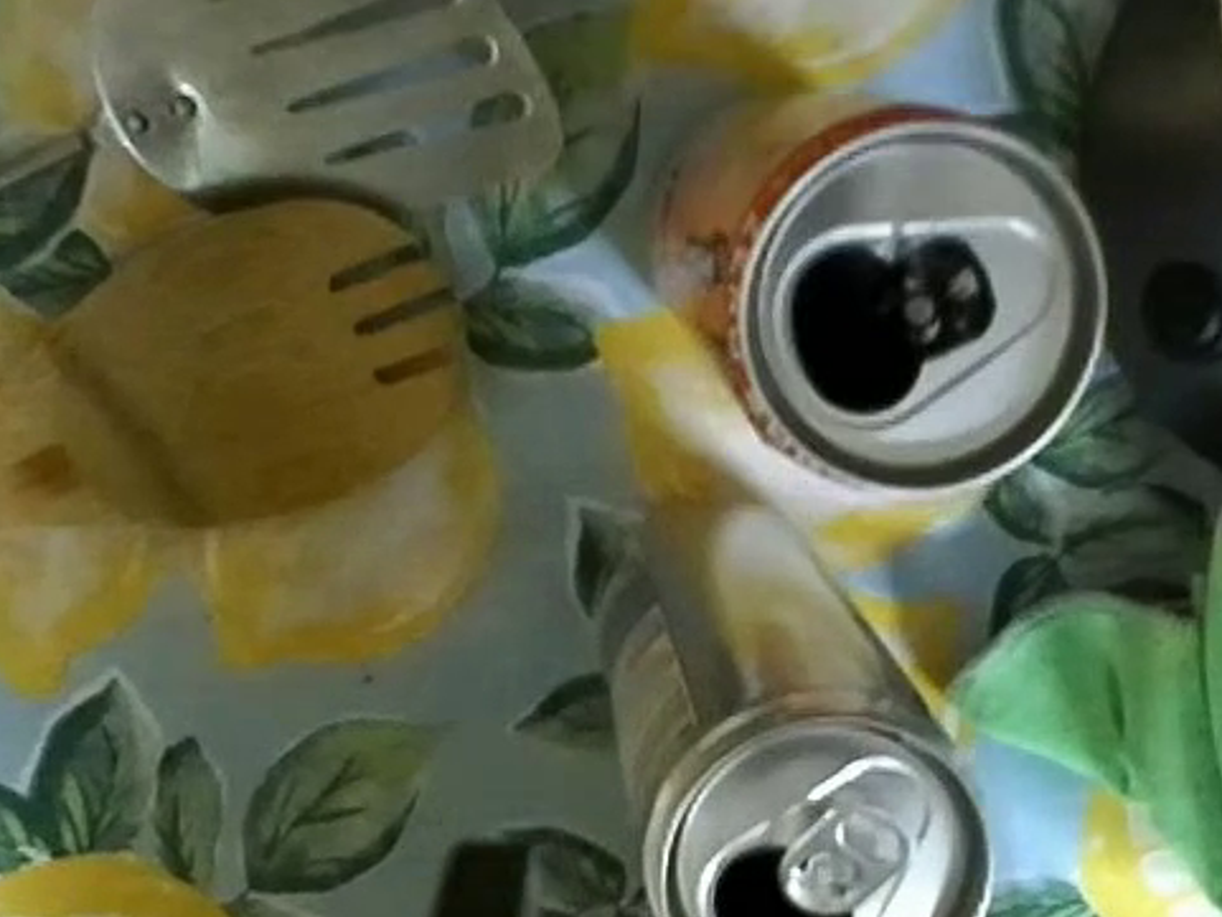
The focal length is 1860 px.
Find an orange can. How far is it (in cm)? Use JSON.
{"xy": [890, 293], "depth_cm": 26.8}
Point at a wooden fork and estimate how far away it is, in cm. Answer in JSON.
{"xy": [204, 359], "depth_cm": 40.2}
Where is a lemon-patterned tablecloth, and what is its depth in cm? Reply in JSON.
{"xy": [433, 740], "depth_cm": 44.3}
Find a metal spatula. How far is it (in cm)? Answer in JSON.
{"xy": [229, 31], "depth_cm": 37.3}
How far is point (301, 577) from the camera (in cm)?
42.6
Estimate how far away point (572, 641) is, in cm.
43.9
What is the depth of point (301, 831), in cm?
44.8
